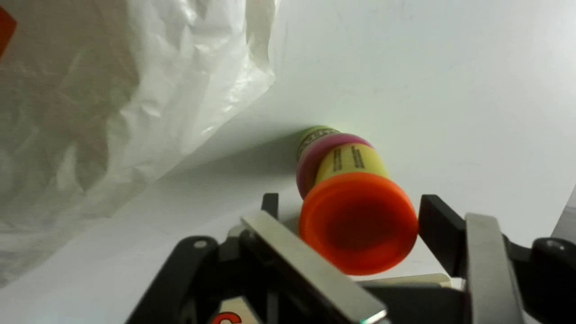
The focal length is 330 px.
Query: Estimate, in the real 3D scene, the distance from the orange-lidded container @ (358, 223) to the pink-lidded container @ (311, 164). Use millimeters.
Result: Around 54 mm.
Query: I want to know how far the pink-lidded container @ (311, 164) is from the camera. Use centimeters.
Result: Around 17.4 cm.
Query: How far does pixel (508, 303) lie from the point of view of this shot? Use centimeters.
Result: Around 7.3 cm.
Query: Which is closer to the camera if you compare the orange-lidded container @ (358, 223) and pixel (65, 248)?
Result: The orange-lidded container @ (358, 223).
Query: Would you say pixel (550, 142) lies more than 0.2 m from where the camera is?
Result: Yes.
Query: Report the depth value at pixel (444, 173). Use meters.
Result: Around 0.255 m.
